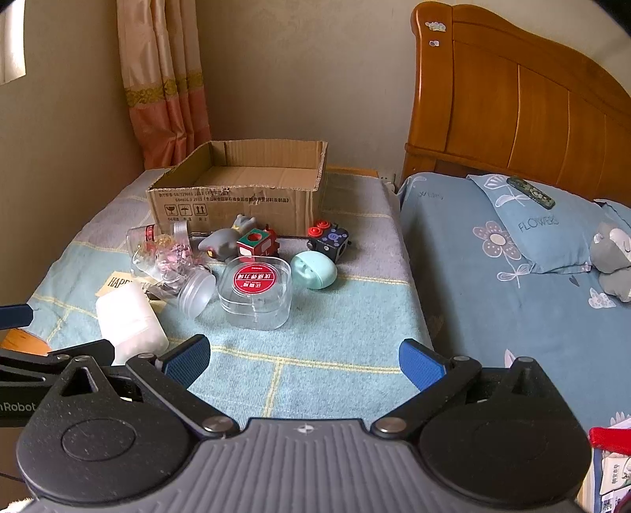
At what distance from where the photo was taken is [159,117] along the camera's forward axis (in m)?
0.70

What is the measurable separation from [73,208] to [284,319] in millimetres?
692

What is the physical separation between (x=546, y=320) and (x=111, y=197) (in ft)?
3.81

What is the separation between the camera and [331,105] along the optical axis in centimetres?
95.3

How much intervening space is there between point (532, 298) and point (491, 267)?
117 mm

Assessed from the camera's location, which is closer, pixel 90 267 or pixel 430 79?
pixel 90 267

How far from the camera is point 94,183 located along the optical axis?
0.65m

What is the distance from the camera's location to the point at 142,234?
1.191 ft

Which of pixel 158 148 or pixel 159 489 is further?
pixel 158 148

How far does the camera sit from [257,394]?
24.8 centimetres

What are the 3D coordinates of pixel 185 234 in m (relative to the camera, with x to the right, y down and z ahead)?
(-0.164, -0.049, 0.378)

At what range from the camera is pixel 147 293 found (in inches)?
12.99

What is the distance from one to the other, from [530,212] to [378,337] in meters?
0.64

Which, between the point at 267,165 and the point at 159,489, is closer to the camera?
the point at 159,489

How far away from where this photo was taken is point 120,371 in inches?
3.05

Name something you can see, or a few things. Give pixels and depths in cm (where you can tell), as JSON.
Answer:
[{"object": "red label", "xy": [257, 291], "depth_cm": 29.2}, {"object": "open cardboard box", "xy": [236, 199], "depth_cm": 38.3}, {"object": "mint case", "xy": [314, 270], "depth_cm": 34.5}, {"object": "wooden headboard", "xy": [512, 98], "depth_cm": 66.9}, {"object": "grey plush", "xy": [611, 252]}, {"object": "white plastic container", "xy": [128, 323], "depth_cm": 25.0}]

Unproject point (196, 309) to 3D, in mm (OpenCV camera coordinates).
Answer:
(-116, 41, 300)

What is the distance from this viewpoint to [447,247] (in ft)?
1.96
